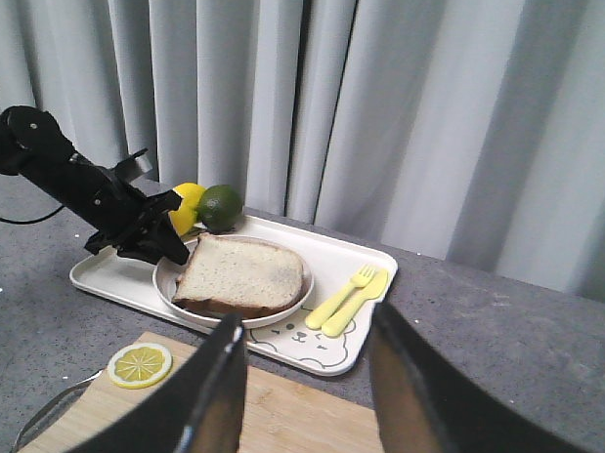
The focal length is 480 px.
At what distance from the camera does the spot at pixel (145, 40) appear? 816 millimetres
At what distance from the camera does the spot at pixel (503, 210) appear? 728 millimetres
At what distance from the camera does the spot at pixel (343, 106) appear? 697 millimetres
